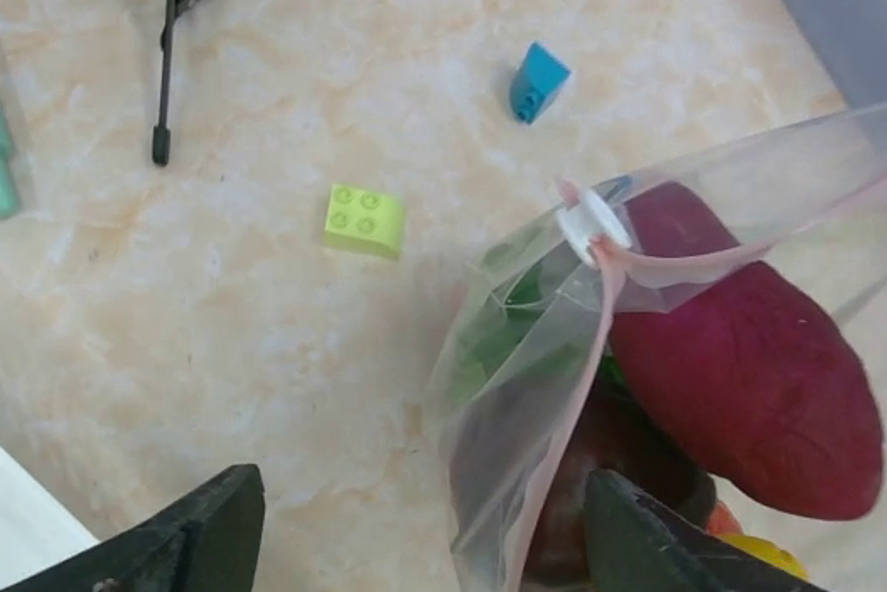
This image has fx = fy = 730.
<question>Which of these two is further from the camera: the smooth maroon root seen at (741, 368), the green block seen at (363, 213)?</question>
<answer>Probably the green block.</answer>
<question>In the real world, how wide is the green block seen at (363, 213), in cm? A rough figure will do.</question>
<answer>5 centimeters wide.</answer>
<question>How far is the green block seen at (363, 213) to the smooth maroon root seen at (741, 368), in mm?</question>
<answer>~293 millimeters</answer>
